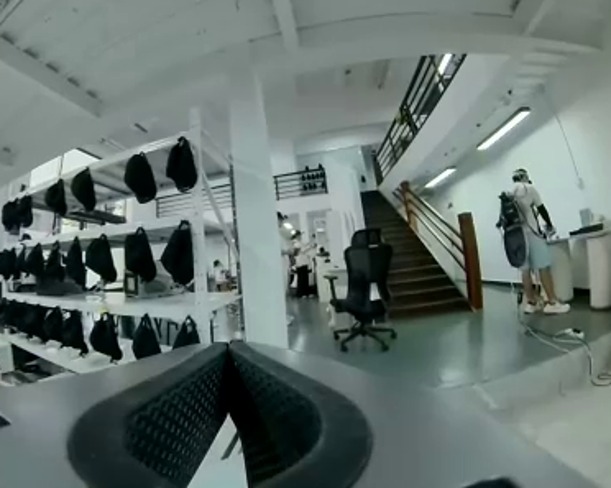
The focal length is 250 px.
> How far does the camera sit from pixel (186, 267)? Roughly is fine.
Approximately 96 centimetres.
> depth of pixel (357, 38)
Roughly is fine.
Approximately 150 centimetres.
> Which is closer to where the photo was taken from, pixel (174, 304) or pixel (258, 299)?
Pixel (174, 304).
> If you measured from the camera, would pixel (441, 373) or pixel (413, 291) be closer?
Pixel (441, 373).
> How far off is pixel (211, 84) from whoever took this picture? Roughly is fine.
Approximately 159 centimetres.
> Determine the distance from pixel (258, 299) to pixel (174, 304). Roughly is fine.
Approximately 49 centimetres.
